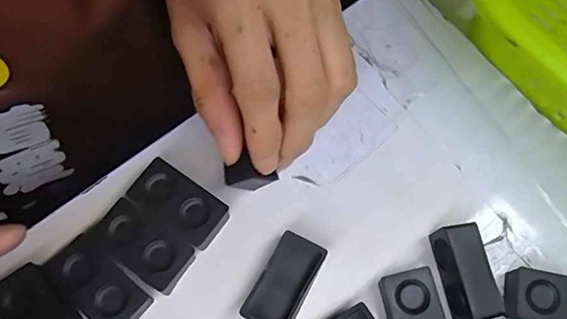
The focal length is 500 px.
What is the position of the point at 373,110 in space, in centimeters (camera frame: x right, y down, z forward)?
(4.7, -2.6, 25.8)

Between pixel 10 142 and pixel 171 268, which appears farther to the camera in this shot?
pixel 10 142

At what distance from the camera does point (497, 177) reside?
9.70 inches

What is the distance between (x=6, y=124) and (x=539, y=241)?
27.1cm

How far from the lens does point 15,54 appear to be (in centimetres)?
23.0

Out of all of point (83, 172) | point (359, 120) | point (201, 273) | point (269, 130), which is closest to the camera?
point (269, 130)

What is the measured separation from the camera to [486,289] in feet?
0.683

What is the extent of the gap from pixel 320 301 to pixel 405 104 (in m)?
0.110

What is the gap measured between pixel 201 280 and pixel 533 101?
19.3cm

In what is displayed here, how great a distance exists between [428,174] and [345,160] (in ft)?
0.140

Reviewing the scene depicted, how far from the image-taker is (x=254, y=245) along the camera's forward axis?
23.4 cm

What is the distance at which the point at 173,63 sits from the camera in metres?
0.283

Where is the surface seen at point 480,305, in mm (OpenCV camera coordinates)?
(84, 62, 206)

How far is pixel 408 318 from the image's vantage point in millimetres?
209

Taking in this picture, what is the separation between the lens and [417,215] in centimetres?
24.0

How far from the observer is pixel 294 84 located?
0.205m

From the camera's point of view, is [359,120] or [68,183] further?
[68,183]

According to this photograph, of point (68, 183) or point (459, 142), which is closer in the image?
point (459, 142)

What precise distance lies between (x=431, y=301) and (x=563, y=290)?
6.0cm

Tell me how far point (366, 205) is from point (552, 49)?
10.7cm

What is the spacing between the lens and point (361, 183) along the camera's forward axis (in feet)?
0.802

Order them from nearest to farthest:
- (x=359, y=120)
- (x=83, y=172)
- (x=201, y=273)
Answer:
(x=201, y=273)
(x=359, y=120)
(x=83, y=172)

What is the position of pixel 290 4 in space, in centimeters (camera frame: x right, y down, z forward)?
(0.3, -6.2, 19.9)
